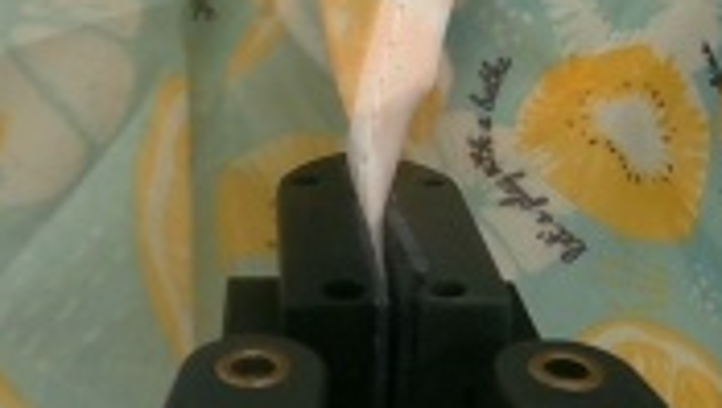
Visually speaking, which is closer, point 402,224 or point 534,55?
point 402,224

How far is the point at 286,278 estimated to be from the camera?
0.089 m

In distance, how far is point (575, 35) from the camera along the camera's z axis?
0.201 metres

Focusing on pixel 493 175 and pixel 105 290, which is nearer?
pixel 105 290

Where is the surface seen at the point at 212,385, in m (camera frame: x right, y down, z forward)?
(-0.013, 0.015, 0.074)

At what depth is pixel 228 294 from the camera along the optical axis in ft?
0.314

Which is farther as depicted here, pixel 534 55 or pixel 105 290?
pixel 534 55

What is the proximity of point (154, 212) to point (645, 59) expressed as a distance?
11.1 centimetres

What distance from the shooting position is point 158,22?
0.511ft

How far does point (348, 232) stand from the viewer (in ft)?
0.325

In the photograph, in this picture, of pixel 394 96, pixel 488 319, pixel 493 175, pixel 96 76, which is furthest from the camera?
pixel 493 175

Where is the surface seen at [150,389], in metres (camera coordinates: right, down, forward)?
(-0.039, 0.034, 0.160)

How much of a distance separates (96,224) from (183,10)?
0.134ft

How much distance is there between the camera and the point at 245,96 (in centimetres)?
15.3

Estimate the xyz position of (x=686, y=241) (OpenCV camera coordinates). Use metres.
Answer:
(0.066, 0.008, 0.187)

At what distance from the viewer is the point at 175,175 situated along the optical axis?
0.157 meters

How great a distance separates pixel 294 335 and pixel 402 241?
0.018 meters

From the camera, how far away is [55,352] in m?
0.155

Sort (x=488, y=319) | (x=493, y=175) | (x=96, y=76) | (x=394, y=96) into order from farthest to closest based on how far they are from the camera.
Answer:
(x=493, y=175), (x=96, y=76), (x=394, y=96), (x=488, y=319)

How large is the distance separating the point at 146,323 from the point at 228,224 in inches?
0.92

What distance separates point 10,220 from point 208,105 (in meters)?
0.040

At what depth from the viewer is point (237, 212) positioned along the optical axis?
15.7cm

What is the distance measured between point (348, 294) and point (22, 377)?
0.092m
